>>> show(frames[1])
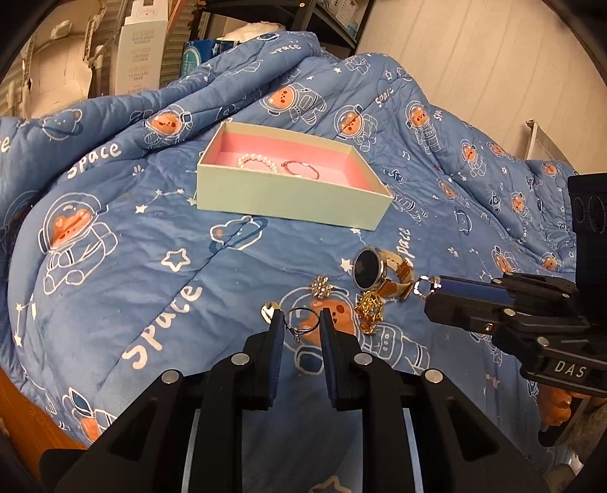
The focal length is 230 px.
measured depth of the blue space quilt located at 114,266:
12.9 cm
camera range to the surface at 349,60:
33.4 cm
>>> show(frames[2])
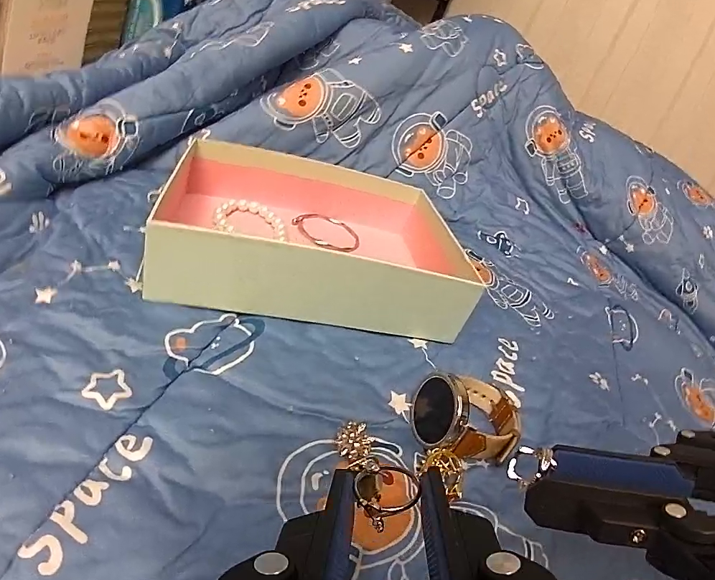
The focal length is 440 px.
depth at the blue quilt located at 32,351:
16.1 cm
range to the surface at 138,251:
25.5 cm
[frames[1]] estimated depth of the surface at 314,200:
22.0 cm
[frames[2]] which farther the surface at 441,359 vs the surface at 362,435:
the surface at 441,359
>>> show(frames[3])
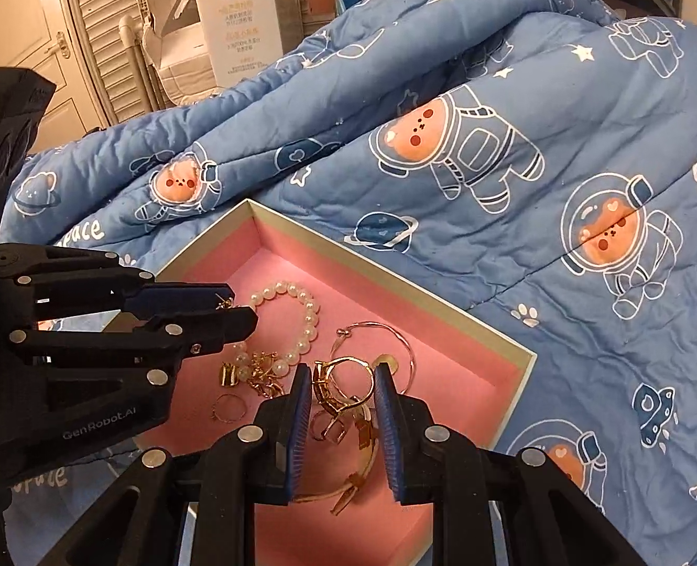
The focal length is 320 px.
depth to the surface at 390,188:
21.6 cm
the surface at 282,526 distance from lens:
12.9 cm
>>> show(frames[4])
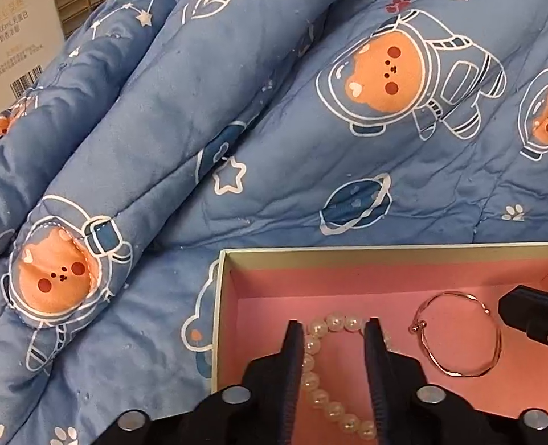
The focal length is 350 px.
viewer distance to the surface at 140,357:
15.9 cm
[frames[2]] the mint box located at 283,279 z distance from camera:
23.6 cm
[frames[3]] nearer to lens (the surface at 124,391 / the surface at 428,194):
the surface at 124,391
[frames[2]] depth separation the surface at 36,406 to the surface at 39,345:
2.4 cm
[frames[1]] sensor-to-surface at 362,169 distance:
29.6 cm
